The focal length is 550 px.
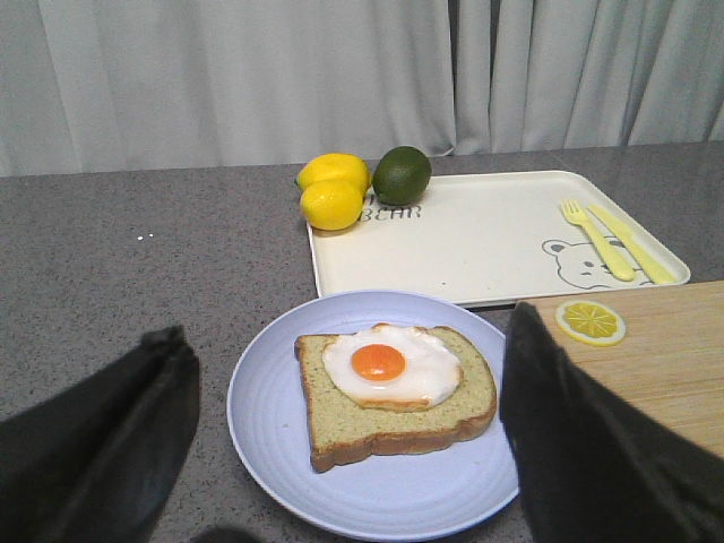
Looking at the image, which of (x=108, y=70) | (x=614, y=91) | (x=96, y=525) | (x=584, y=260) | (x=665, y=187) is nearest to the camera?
(x=96, y=525)

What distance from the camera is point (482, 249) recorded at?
60.7 centimetres

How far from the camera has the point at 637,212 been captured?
69.6 cm

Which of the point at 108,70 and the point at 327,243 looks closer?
the point at 327,243

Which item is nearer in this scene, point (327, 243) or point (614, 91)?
point (327, 243)

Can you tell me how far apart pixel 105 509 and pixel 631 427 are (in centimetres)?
7.3

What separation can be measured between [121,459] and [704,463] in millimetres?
77

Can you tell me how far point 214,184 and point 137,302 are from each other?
24.9cm

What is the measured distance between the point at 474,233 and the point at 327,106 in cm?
28.3

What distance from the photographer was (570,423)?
0.281 ft

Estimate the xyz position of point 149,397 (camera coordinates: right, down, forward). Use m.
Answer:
(-0.033, 0.023, 0.086)

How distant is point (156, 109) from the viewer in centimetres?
72.3

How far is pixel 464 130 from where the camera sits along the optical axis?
2.687 ft

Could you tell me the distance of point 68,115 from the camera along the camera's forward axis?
70.8cm

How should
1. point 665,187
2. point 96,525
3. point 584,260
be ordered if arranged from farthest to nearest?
point 665,187
point 584,260
point 96,525

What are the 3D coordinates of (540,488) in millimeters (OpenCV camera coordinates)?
(30, 41, 94)

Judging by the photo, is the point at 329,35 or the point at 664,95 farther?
the point at 664,95

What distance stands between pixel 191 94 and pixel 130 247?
233 millimetres

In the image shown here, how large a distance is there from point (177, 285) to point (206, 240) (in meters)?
0.084

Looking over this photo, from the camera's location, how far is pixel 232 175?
2.486 feet

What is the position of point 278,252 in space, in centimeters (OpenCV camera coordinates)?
(-9.1, 0.7, 59.7)

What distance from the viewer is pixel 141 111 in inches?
28.40

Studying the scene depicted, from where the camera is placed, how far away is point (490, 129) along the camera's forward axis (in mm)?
831
